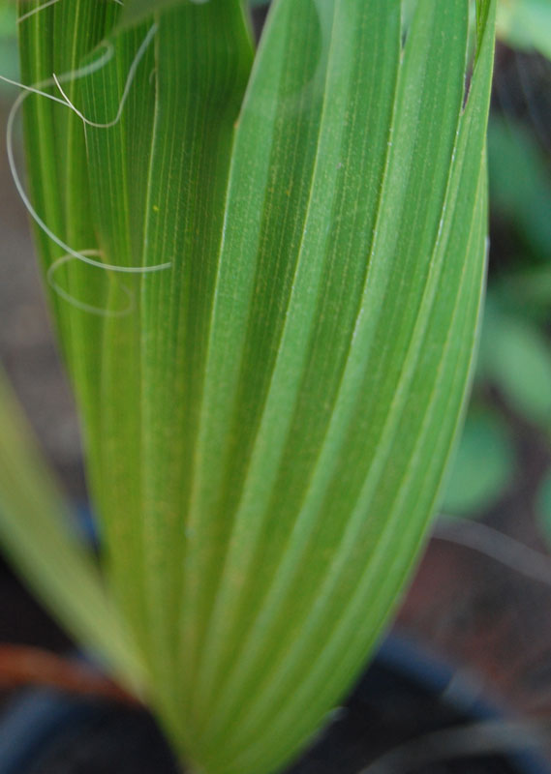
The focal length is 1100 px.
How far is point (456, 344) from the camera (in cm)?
25.6
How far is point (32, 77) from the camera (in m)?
0.23
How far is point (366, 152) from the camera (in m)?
0.21
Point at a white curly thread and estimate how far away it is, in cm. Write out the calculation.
Location: (125, 89)
Opposite edges: (78, 117), (156, 31)
Size in the image = sqrt((156 - 78)**2 + (117 - 31)**2) = 116 px
Actual size ~ 2.2 cm
Depth = focal length * actual size / size in the image = 1100 * 2.2 / 116 = 20.9 cm
